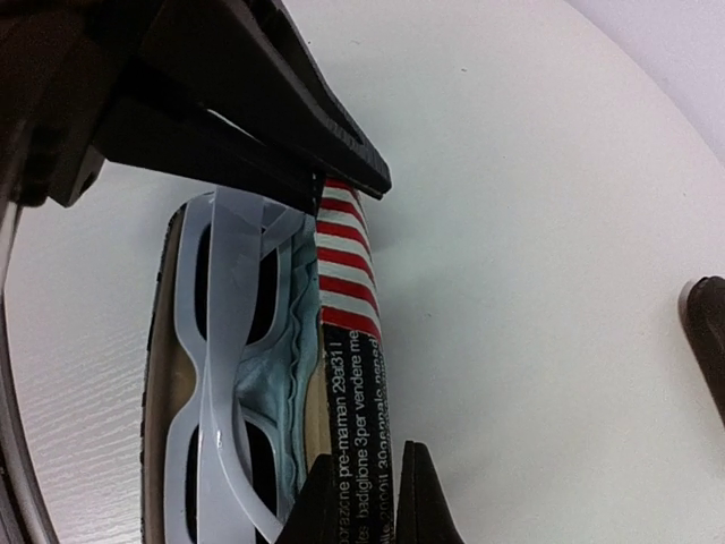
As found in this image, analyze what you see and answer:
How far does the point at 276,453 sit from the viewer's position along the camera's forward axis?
0.12 m

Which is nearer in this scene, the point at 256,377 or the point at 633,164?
the point at 256,377

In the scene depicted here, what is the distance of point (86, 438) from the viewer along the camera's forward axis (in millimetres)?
125

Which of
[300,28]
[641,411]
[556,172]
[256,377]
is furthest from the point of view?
[300,28]

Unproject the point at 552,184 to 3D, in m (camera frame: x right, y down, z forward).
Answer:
(0.131, -0.059, 0.232)

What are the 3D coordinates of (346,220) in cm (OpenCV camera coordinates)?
(-0.2, -1.4, 10.2)

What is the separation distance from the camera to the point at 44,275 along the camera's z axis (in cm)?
14.9

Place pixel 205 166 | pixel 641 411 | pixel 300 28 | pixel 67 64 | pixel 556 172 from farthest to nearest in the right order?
pixel 300 28, pixel 556 172, pixel 641 411, pixel 205 166, pixel 67 64

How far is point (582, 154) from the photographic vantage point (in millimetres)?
257

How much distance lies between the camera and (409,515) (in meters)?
0.06

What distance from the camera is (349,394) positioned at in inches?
3.19

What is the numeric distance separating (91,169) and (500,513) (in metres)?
0.20

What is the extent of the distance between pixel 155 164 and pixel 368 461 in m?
0.08

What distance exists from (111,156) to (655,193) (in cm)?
36.8

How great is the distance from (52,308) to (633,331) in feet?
1.03

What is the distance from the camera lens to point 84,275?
154mm

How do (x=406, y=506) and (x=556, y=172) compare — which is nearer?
(x=406, y=506)

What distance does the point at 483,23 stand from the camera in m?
0.33

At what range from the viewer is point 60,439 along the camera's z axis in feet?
0.40

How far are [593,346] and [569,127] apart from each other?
0.19 m

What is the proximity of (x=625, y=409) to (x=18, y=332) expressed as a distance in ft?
1.03

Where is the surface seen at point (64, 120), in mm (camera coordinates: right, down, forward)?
(-63, -33, 64)

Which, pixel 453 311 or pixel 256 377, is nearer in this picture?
pixel 256 377
